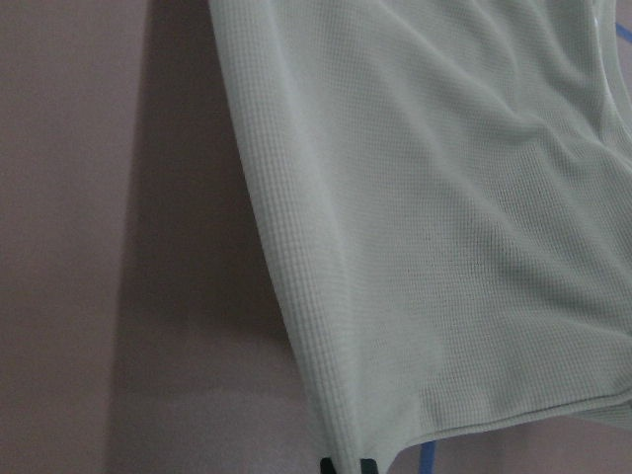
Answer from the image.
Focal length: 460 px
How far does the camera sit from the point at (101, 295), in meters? 0.223 meters
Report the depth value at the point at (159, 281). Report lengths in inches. 9.3 inches
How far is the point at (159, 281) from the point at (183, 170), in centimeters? 6.0 centimeters
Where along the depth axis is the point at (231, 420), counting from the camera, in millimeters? 250 millimeters
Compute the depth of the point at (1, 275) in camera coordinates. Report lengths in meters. 0.204 meters
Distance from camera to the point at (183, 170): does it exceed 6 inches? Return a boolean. true
